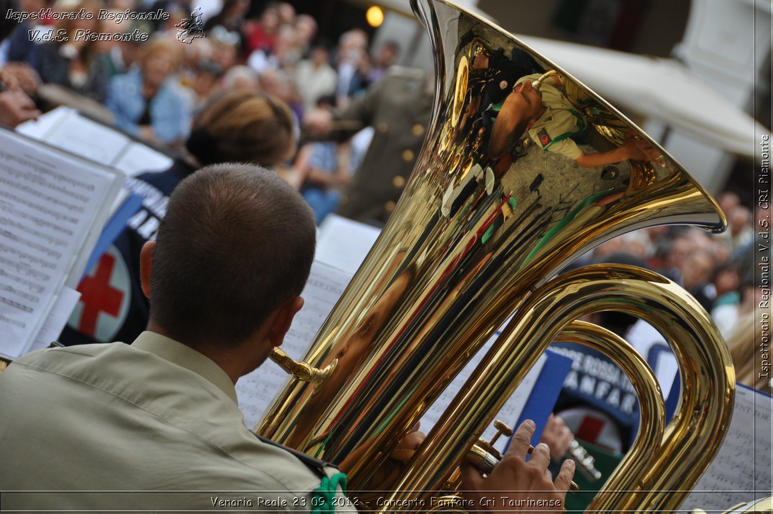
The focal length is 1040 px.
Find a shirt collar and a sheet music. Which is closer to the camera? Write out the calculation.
Shirt collar: at (186, 360), depth ~ 96.0 cm
Sheet music: at (294, 340), depth ~ 144.8 cm
Comparison: 96.0 < 144.8
Closer to the camera: shirt collar
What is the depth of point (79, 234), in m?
1.36
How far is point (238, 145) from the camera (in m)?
1.75
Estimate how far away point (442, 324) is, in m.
1.13
